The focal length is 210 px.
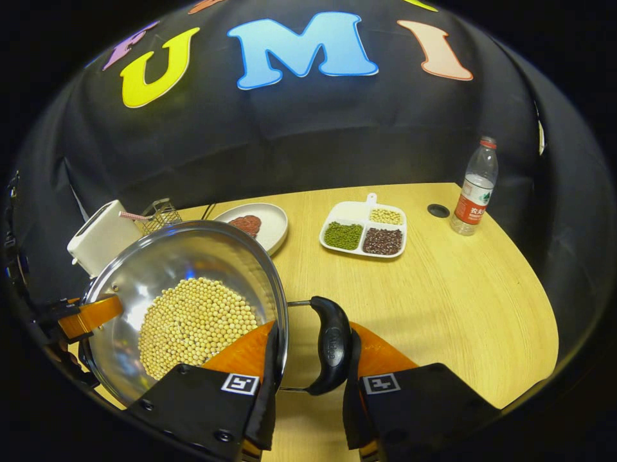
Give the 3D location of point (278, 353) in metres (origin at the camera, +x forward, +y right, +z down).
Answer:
(0.094, -0.017, 0.076)

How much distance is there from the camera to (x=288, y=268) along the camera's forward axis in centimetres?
35.5

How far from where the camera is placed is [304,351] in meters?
0.22

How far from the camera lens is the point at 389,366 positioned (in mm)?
70

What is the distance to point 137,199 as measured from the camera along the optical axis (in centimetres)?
57.9

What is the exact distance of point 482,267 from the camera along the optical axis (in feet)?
0.87

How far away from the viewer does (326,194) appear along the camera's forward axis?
544 millimetres

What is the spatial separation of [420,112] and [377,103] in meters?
0.12

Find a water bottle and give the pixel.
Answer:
(475, 185)

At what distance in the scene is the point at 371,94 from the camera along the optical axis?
0.39 m

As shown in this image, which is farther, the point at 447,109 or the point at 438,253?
the point at 447,109

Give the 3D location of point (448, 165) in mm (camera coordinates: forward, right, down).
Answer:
(496, 426, -229)

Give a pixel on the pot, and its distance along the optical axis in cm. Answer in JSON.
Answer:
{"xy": [186, 263], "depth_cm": 22.5}

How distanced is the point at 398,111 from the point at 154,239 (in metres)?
0.60

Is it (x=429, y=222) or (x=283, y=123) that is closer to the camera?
(x=429, y=222)

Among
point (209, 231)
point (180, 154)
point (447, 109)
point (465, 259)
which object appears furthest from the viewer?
point (180, 154)

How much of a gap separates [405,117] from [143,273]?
2.159ft

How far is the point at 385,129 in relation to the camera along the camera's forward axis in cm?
45.5

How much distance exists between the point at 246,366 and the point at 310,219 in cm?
40.2
